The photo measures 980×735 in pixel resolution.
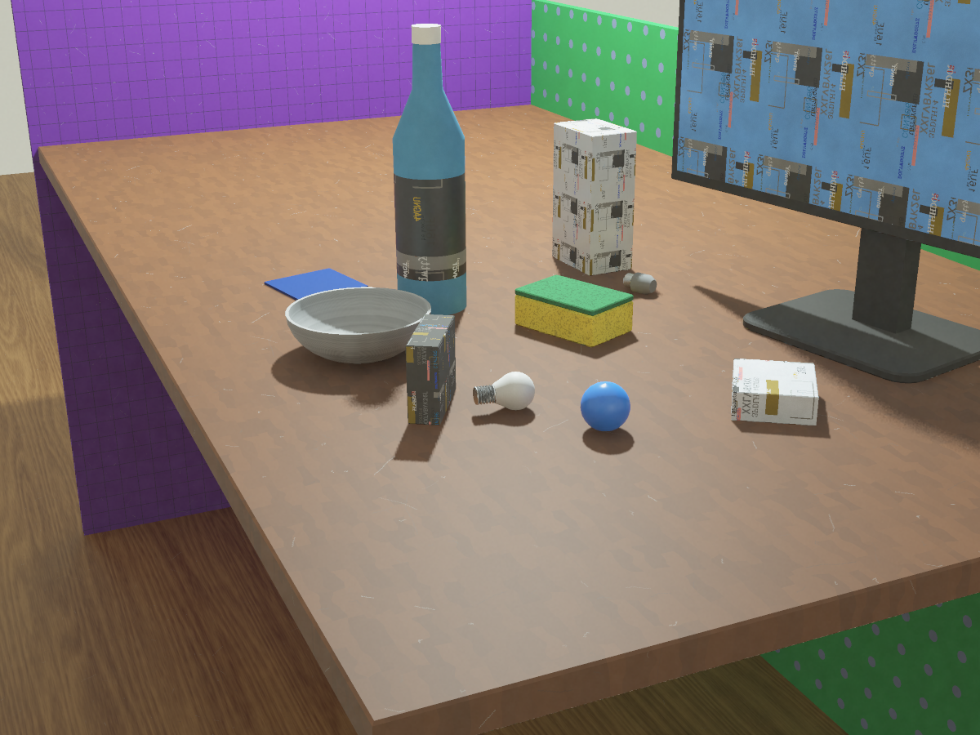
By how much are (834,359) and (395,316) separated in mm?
441

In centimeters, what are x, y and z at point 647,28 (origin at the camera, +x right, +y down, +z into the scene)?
(26.0, -55.9, 214.0)

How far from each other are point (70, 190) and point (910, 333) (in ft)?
4.08

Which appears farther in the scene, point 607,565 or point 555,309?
point 555,309

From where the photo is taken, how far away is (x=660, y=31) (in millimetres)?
2104

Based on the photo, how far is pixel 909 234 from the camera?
1258 mm

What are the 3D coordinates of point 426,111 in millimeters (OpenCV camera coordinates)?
(-65, -263, 1329)

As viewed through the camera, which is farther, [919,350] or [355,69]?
[355,69]

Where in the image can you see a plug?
[640, 282]

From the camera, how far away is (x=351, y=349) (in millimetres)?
1223

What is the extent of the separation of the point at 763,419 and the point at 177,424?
1.62 meters

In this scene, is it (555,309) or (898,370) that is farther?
(555,309)

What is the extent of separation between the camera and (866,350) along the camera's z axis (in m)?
1.26

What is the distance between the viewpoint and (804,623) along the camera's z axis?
85.9 centimetres

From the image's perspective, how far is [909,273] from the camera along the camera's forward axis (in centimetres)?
129.3

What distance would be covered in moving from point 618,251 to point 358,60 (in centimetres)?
105.6

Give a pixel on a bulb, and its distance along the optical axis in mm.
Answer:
(507, 391), 1140 mm

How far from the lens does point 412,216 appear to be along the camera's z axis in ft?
4.46

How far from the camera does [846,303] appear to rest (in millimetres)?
1399
